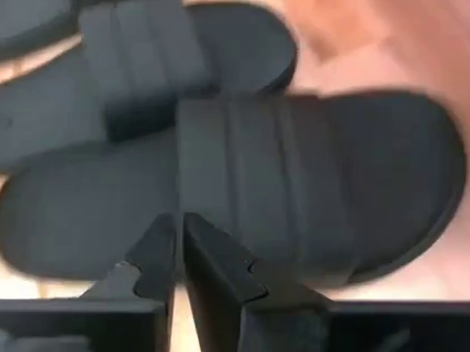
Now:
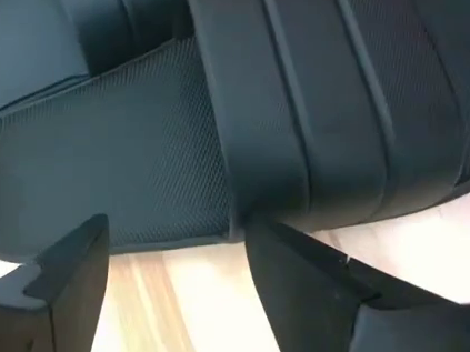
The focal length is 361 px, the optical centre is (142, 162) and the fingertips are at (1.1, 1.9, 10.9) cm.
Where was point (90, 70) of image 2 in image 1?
[108, 139]
